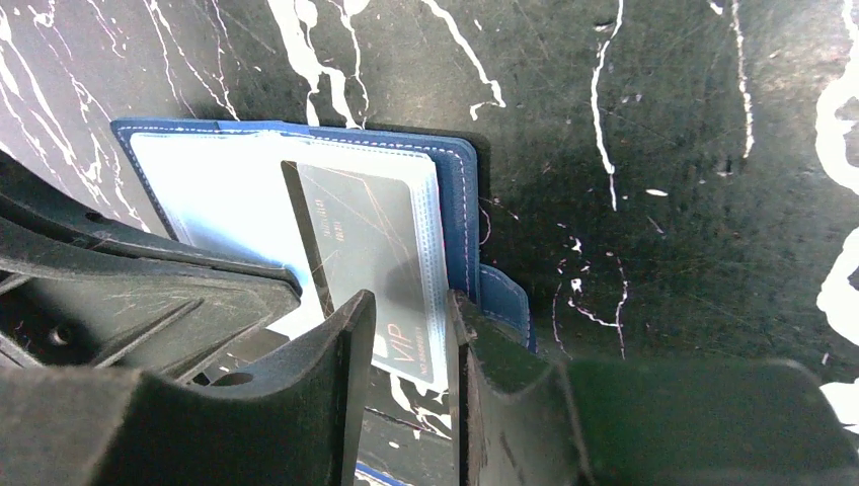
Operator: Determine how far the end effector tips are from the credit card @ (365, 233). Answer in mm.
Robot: 26
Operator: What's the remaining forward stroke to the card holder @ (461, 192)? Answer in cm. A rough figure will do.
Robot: 1
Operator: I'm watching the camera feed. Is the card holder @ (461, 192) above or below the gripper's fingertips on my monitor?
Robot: Above
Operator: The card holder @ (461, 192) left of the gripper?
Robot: No
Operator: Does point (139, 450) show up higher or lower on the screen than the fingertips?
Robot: Lower
